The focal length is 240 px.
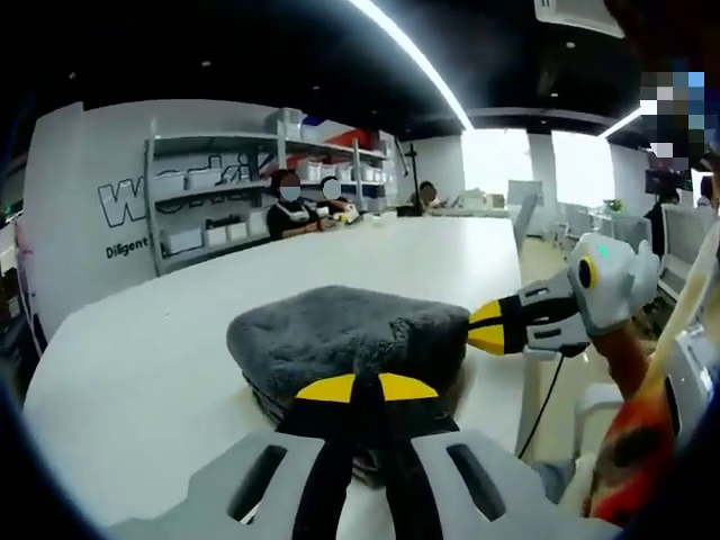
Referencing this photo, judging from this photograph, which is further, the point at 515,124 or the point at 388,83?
the point at 515,124

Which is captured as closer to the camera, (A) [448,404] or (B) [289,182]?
(A) [448,404]

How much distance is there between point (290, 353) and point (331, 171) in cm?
346.1

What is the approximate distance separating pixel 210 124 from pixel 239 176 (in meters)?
0.831

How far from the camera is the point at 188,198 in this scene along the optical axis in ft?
6.770

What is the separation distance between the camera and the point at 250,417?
16.9 centimetres

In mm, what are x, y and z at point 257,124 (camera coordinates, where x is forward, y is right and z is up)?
(2621, -1485, 2019)

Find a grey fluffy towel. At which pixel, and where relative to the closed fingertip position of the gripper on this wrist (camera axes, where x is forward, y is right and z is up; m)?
[350,335], offset (0.058, -0.008, -0.001)

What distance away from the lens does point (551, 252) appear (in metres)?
3.454

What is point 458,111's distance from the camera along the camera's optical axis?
350.9 centimetres

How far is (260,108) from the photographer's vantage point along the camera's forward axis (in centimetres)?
259.9

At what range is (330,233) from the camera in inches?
53.45

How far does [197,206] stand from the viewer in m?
2.185

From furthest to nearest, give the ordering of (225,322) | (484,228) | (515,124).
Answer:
(515,124)
(484,228)
(225,322)

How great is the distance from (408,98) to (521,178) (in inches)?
125.74

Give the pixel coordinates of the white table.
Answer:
(135, 338)

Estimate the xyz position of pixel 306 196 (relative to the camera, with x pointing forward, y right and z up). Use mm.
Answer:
(3365, -855, 1093)

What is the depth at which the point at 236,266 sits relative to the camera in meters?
0.787

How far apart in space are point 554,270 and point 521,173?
3.078 m
